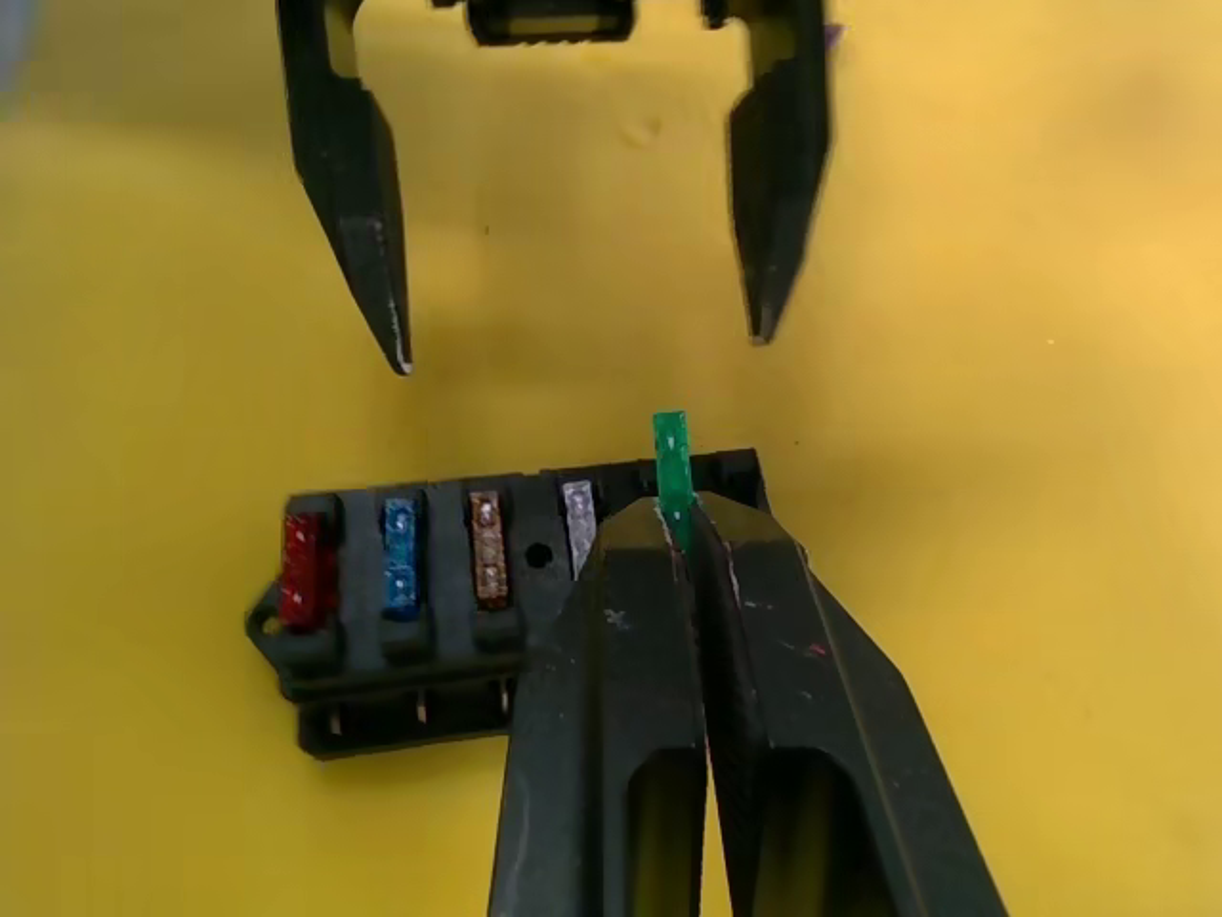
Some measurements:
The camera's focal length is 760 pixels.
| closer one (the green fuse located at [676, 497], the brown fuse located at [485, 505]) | the green fuse |
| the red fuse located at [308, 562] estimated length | 1.9 centimetres |
